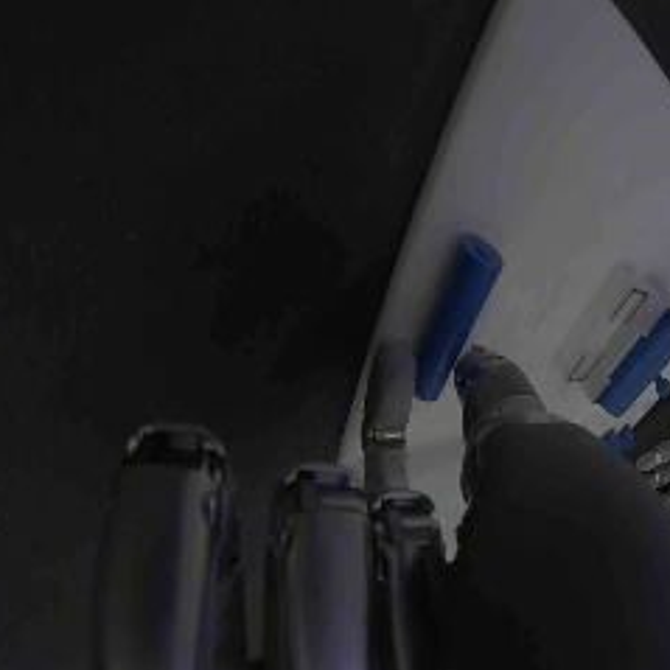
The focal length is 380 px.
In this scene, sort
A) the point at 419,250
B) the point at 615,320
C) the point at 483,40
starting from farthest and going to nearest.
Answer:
the point at 615,320 → the point at 419,250 → the point at 483,40

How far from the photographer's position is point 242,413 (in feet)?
0.47

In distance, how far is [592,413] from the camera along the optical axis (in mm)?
231

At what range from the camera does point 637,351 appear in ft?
0.56

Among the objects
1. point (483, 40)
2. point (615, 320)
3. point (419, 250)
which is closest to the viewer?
point (483, 40)

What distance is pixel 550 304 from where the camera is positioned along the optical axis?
14.8cm

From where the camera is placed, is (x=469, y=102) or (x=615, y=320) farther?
(x=615, y=320)

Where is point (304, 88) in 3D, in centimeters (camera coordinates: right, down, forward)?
(-0.9, -4.6, 8.5)

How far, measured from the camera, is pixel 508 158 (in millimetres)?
104

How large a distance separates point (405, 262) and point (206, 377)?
0.236 feet

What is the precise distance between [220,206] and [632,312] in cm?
19.4

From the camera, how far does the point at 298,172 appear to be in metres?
0.10

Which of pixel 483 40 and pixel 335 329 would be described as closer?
pixel 483 40

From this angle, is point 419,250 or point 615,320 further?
point 615,320

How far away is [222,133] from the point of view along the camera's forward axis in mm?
87

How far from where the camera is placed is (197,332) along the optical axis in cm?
11.8

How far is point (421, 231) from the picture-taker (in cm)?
11.2

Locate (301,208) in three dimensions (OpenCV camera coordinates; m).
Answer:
(-0.010, -0.027, 0.104)

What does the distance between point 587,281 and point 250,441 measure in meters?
0.16

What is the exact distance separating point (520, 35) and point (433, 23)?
2.3 centimetres

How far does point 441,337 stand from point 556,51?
81mm

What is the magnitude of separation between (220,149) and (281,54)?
0.02m

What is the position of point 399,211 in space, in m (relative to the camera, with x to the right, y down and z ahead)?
(0.018, -0.029, 0.111)
